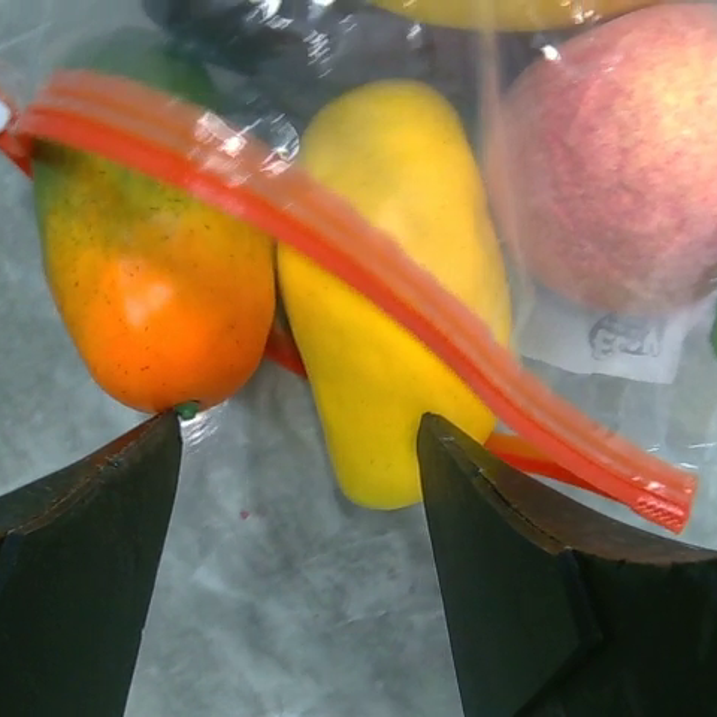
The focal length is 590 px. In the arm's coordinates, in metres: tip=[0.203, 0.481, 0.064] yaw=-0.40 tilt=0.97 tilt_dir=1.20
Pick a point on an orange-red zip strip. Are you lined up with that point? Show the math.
Orange-red zip strip: pixel (321, 247)
Where the gripper would land if lowered vertically: (311, 423)
Gap right in the image ≈ 0.007 m
Gap up in the image ≈ 0.039 m
Image right, in the arm's axes = (cos(yaw), sin(yaw)) = (cos(-0.40), sin(-0.40)) = (0.921, -0.389)
Image up, in the arm's axes = (-sin(yaw), cos(yaw)) = (0.389, 0.921)
Move = gap right × image right + gap up × image up = 0.007 × (0.921, -0.389) + 0.039 × (0.389, 0.921) = (0.022, 0.033) m
New position = tip + move = (0.203, 0.481) + (0.022, 0.033) = (0.225, 0.514) m
Length of the move = √(0.022² + 0.033²) = 0.040 m
Lined up (within 0.02 m)? 0.040 ≥ 0.02, so no
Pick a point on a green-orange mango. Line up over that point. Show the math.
Green-orange mango: pixel (150, 286)
Where the gripper would land if lowered vertically: (311, 423)
Gap right in the image ≈ -0.032 m
Gap up in the image ≈ 0.033 m
Image right, in the arm's axes = (cos(yaw), sin(yaw)) = (cos(-0.40), sin(-0.40)) = (0.921, -0.389)
Image up, in the arm's axes = (-sin(yaw), cos(yaw)) = (0.389, 0.921)
Move = gap right × image right + gap up × image up = -0.032 × (0.921, -0.389) + 0.033 × (0.389, 0.921) = (-0.017, 0.043) m
New position = tip + move = (0.203, 0.481) + (-0.017, 0.043) = (0.186, 0.524) m
Length of the move = √((-0.017)² + 0.043²) = 0.046 m
Lined up before the move (within 0.02 m)? 0.046 ≥ 0.02, so no
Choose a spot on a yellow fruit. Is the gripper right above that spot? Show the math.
Yellow fruit: pixel (384, 374)
Where the gripper would land if lowered vertically: (311, 423)
Gap right in the image ≈ 0.022 m
Gap up in the image ≈ 0.014 m
Image right, in the arm's axes = (cos(yaw), sin(yaw)) = (cos(-0.40), sin(-0.40)) = (0.921, -0.389)
Image up, in the arm's axes = (-sin(yaw), cos(yaw)) = (0.389, 0.921)
Move = gap right × image right + gap up × image up = 0.022 × (0.921, -0.389) + 0.014 × (0.389, 0.921) = (0.026, 0.004) m
New position = tip + move = (0.203, 0.481) + (0.026, 0.004) = (0.229, 0.485) m
Length of the move = √(0.026² + 0.004²) = 0.026 m
Lined up (within 0.02 m)? 0.026 ≥ 0.02, so no
